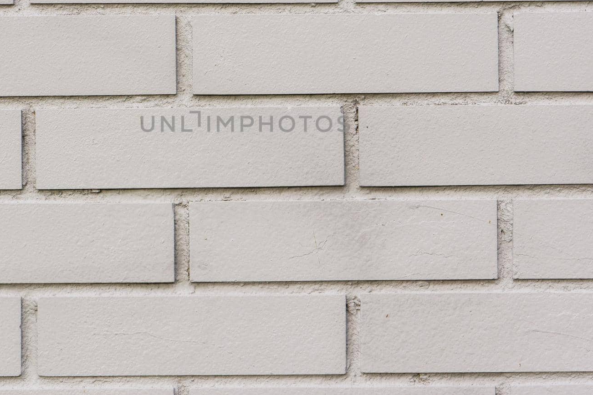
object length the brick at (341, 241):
24.7 cm.
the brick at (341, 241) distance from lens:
49.0 cm.
